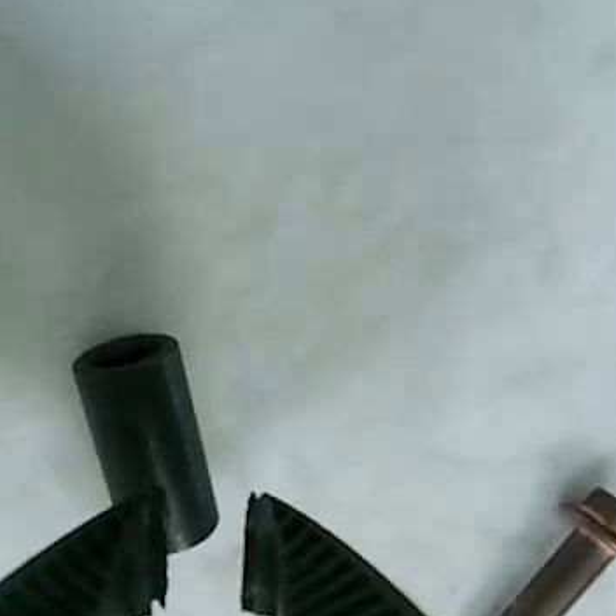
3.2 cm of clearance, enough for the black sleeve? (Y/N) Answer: Y
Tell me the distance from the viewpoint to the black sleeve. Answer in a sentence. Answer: The z-distance from the camera to the black sleeve is 13.0 cm.
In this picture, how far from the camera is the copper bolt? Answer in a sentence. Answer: The copper bolt sits 18.3 cm from the camera.
